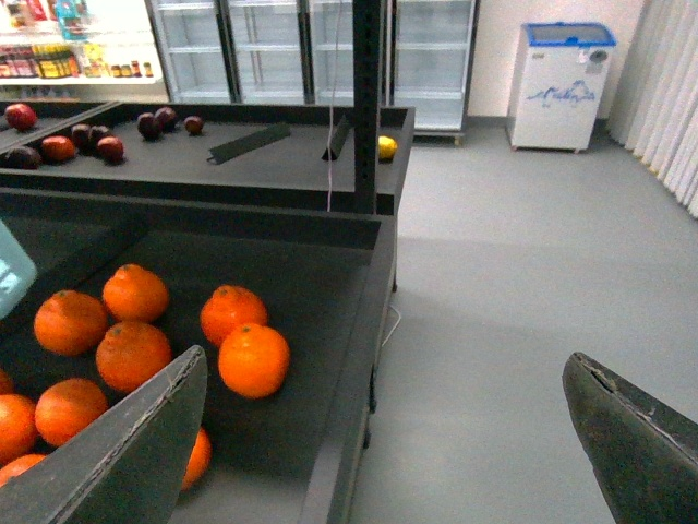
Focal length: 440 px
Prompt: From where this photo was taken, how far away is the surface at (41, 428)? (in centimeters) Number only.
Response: 46.5

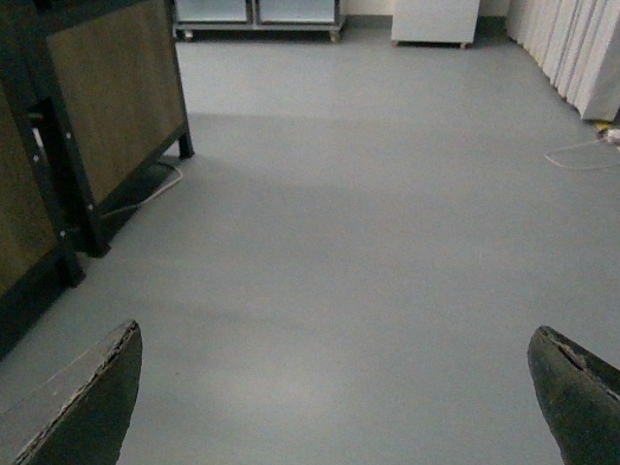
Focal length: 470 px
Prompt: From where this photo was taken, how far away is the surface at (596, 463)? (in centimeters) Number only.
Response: 8.2

